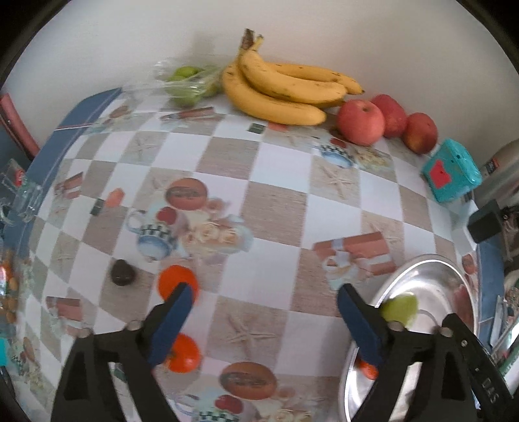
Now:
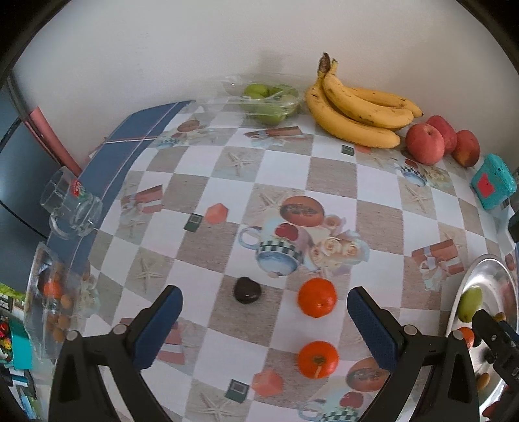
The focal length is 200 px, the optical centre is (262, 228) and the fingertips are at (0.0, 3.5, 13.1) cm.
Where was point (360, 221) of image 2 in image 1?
[248, 205]
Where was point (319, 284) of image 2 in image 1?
[176, 271]
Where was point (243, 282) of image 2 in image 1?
[118, 264]
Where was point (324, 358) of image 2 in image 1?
[176, 352]
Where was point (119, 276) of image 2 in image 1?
[46, 258]
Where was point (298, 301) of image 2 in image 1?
[159, 288]
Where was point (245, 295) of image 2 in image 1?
[117, 277]
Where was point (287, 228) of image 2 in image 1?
[167, 212]
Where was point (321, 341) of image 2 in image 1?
[180, 333]
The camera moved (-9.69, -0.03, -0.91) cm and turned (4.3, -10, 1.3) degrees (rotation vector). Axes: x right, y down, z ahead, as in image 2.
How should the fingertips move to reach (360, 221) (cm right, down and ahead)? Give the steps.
Match in image 1: (248, 205)
Lens distortion: too large to triangulate
Depth by eye ~ 22.0 cm
Right of the camera ~ 11.7 cm
Down from the camera ~ -0.8 cm
Offset = (right, down, depth) - fingertips = (11.7, -0.8, 22.0) - (0.0, 3.5, 13.1) = (11.7, -4.3, 8.9) cm
Is that point where the fingertips would close? no
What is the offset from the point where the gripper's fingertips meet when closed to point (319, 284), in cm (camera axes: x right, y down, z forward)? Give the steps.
Match in image 1: (176, 271)
Lens distortion: too large to triangulate
Depth by eye ~ 16.9 cm
Right of the camera ~ 5.1 cm
Down from the camera ~ 5.0 cm
Offset = (right, down, depth) - fingertips = (5.1, 5.0, 16.9) - (0.0, 3.5, 13.1) = (5.1, 1.5, 3.8) cm
Is that point where the fingertips would close? no
